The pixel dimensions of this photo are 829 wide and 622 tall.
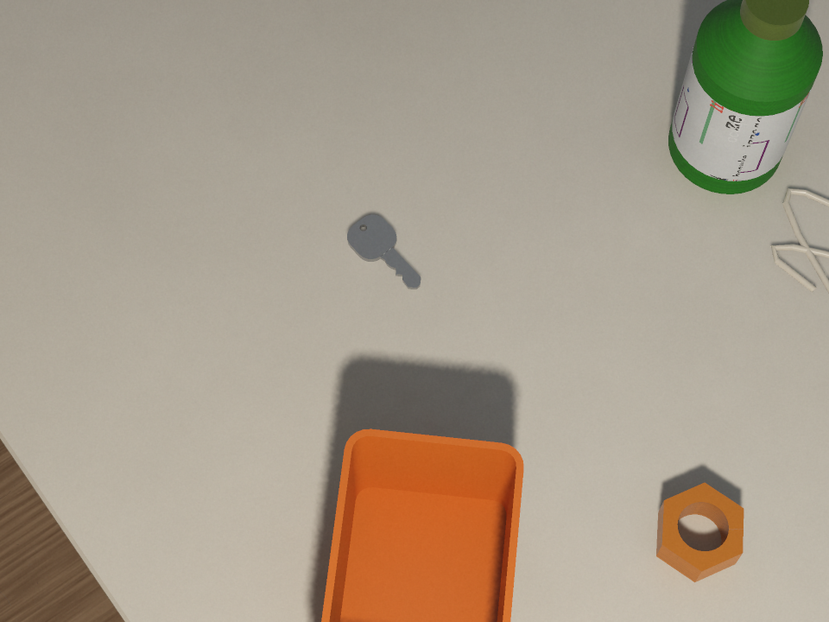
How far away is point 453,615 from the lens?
80.7 cm

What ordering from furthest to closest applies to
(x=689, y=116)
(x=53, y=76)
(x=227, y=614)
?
(x=53, y=76), (x=689, y=116), (x=227, y=614)

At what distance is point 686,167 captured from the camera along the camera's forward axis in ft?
2.954

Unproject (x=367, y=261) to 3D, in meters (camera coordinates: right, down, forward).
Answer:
(-0.025, -0.026, 0.886)

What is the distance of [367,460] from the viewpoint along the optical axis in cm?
79.6

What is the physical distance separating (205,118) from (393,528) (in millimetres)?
254

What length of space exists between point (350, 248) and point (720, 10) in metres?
0.225

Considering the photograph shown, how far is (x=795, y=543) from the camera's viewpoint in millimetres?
826

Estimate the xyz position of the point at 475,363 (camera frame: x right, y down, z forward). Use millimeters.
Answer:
(31, 27, 863)

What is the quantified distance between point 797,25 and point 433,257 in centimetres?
22.1

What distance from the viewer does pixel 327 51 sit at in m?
0.938

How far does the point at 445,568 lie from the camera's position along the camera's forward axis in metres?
0.816

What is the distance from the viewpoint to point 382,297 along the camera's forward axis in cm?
87.8

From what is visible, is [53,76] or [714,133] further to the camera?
[53,76]

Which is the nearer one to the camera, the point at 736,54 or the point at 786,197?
the point at 736,54

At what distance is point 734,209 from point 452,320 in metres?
0.165

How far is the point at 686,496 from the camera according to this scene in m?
0.814

